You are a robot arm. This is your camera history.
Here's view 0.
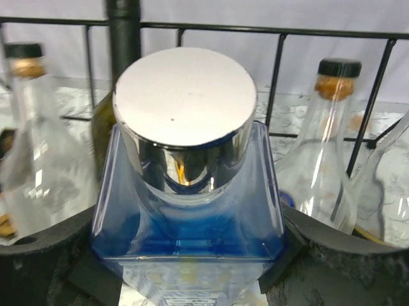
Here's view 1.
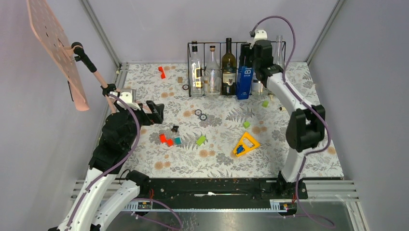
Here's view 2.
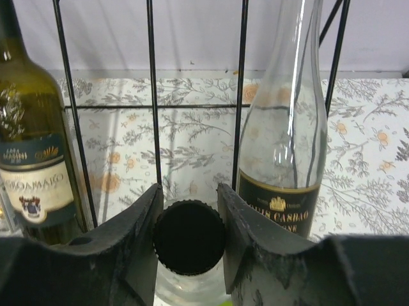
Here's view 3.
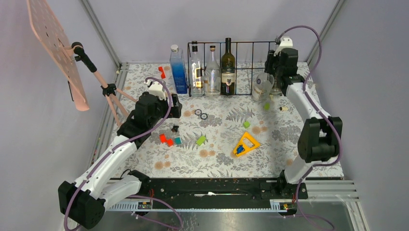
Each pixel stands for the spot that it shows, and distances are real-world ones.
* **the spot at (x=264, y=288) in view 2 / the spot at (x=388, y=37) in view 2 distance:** 45.6 cm
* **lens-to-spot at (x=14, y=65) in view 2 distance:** 23.9 cm
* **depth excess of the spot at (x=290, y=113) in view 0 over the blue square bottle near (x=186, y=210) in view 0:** 34.5 cm
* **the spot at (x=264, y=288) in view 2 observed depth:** 6.1 cm
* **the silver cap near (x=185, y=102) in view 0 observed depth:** 7.0 cm
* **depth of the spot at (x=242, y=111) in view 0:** 7.0 cm
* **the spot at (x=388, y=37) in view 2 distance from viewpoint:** 39.6 cm
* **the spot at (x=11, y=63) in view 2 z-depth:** 23.8 cm
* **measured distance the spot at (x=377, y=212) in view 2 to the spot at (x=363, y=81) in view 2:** 20.4 cm
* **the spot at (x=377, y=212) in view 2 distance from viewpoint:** 37.0 cm
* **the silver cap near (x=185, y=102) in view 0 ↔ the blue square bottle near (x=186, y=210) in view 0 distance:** 3.5 cm
